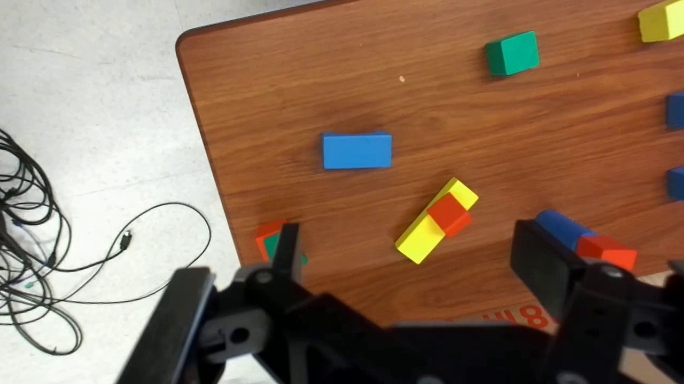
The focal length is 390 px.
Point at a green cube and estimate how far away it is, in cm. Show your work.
Pixel: (513, 55)
Opposite edges: (508, 36), (517, 72)
Apparent size = sqrt((517 - 508)^2 + (72 - 36)^2) = 37 px
Actual size ≈ 3.2 cm
Depth = focal length * actual size / apparent size = 390 * 3.2 / 37 = 33.7 cm
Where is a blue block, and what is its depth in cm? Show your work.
Pixel: (357, 151)
Opposite edges: (322, 151), (391, 149)
Apparent size = sqrt((391 - 322)^2 + (151 - 149)^2) = 69 px
Actual size ≈ 6.4 cm
Depth = focal length * actual size / apparent size = 390 * 6.4 / 69 = 36.2 cm
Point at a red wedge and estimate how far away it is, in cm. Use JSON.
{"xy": [448, 213], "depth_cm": 37.8}
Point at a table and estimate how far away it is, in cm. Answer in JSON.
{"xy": [256, 106], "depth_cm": 36.9}
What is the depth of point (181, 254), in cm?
123.7
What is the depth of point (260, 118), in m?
0.373
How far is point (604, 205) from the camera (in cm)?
42.1
